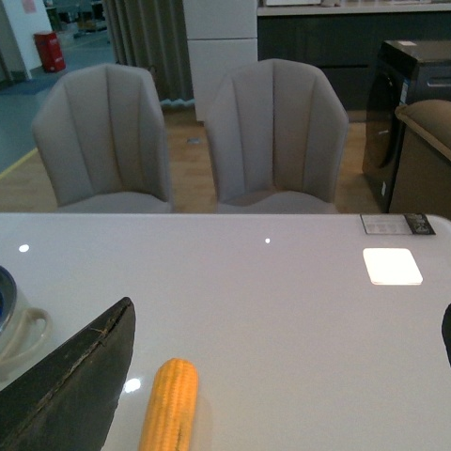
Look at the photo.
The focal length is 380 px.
**Question:** Please find the distance between the pot handle and the gripper's fingertips.
**Answer:** 0.38 m from the fingertips.

**Question:** Measure how far the corn sits above or below the gripper's centerline in the wrist view.
**Answer:** Go 0.27 m down.

**Question:** Relative to where the hand is now, is the corn left or right?
**Answer:** Going by the photo, left.

**Question:** Estimate how far from the lens the corn is.
**Answer:** That's 0.38 m.

